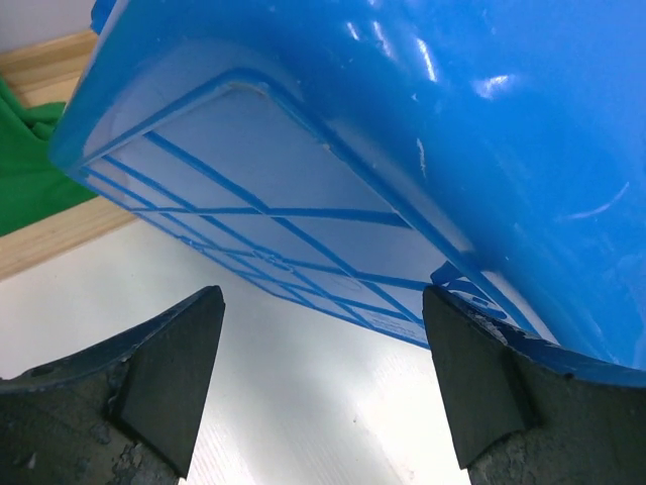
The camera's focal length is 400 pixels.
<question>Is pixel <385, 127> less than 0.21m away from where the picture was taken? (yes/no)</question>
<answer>yes</answer>
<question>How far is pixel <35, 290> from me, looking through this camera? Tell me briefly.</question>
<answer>That's 0.405m.</answer>
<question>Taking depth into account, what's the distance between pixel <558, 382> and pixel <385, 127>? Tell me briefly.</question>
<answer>I'd say 0.057m.</answer>
